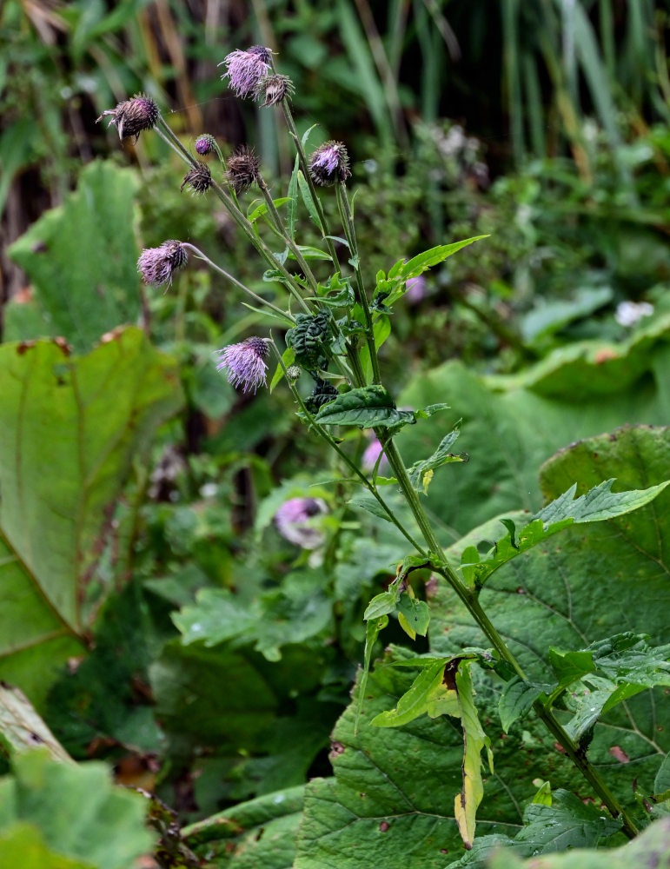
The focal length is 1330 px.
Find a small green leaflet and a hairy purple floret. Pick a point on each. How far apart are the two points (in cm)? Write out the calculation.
Small green leaflet: pixel (434, 460), depth ≈ 82.1 cm
Hairy purple floret: pixel (133, 116), depth ≈ 81.6 cm
Offset in the image plane ≈ 28.1 cm
Depth offset = 82.1 - 81.6 = 0.5 cm
Distance = sqrt(offset in the image plane^2 + depth offset^2) = sqrt(28.1^2 + 0.5^2) = 28.1 cm
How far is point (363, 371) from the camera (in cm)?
83.8
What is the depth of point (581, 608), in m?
1.013
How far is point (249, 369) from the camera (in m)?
0.821
